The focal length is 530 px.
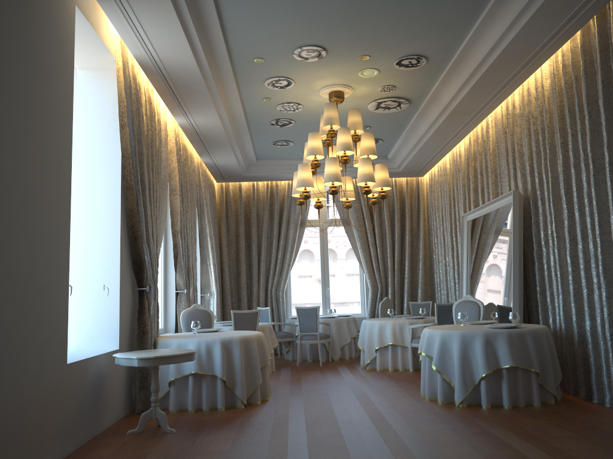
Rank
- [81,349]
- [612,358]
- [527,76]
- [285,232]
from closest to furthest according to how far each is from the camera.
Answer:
1. [612,358]
2. [81,349]
3. [527,76]
4. [285,232]

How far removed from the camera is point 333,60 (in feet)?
22.6

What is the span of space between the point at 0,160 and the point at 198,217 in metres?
7.23

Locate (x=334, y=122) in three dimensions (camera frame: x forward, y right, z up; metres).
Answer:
(7.51, 0.40, 1.51)

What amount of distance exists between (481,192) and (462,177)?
1.10m

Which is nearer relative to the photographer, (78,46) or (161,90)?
(78,46)

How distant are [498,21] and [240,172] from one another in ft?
22.6

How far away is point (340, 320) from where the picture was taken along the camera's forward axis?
425 inches

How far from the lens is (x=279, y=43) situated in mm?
6398

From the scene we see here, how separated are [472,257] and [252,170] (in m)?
5.28

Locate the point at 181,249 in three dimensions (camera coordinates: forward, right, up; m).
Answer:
(8.58, -2.02, -0.32)

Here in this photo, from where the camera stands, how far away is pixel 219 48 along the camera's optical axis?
636cm

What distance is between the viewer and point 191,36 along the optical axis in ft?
18.9

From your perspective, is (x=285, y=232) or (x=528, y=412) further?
(x=285, y=232)

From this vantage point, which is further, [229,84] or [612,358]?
[229,84]

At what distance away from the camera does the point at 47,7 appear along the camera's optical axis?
4.38m

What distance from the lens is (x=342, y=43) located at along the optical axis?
6452 mm

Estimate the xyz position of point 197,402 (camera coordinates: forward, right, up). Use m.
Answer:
(6.20, -1.27, -2.02)

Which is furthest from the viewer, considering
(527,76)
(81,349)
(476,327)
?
(527,76)

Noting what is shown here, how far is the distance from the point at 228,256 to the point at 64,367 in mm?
8156

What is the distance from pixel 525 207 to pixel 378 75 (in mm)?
2795

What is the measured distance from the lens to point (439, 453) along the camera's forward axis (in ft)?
13.8

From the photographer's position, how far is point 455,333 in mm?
6094
